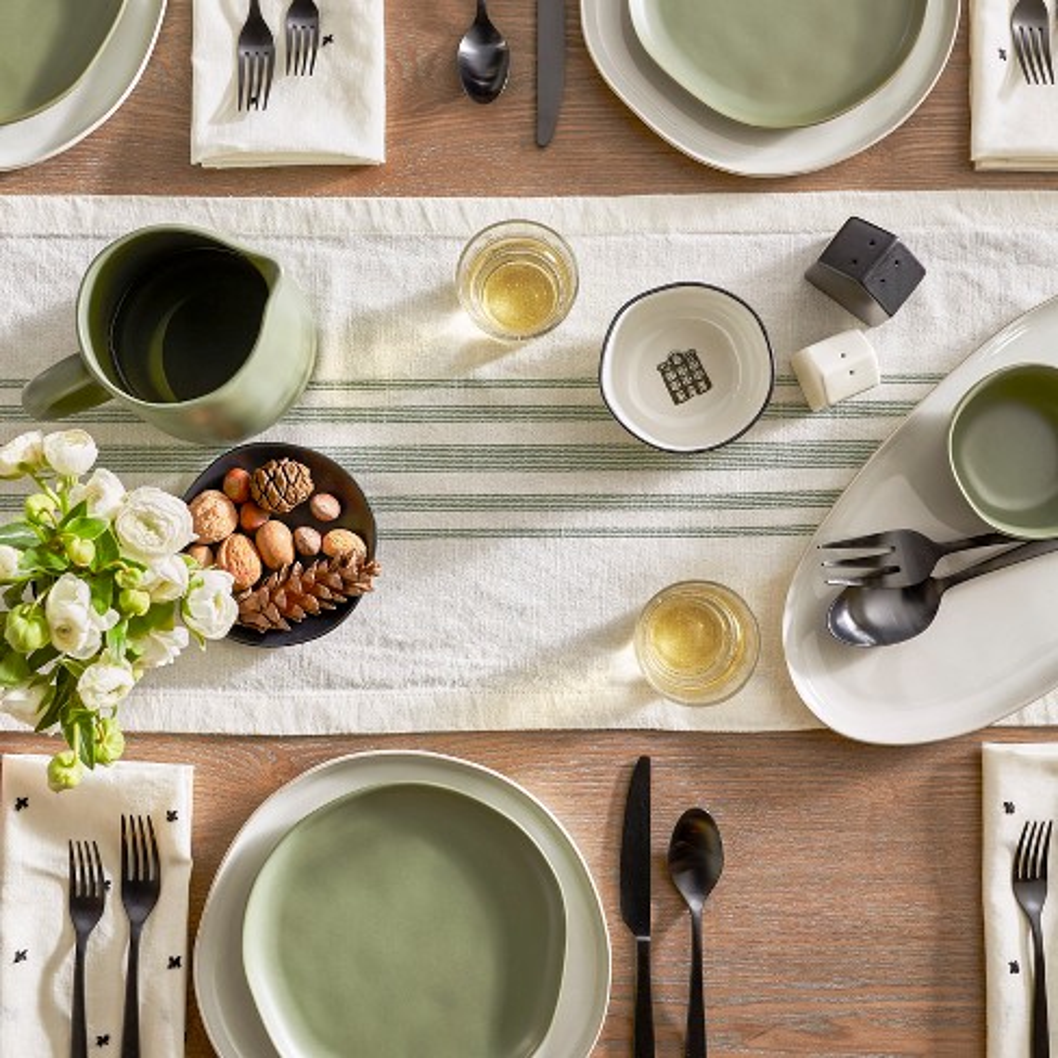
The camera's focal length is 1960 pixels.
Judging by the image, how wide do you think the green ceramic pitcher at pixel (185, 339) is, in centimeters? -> 18.0 centimeters
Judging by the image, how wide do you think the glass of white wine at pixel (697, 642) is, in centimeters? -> 8.0 centimeters
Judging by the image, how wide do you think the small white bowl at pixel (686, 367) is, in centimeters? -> 11.3 centimeters
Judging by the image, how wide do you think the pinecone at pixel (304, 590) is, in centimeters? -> 3.5 centimeters
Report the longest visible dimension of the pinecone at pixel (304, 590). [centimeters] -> 9.3 centimeters
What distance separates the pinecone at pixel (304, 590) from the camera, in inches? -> 49.0 inches
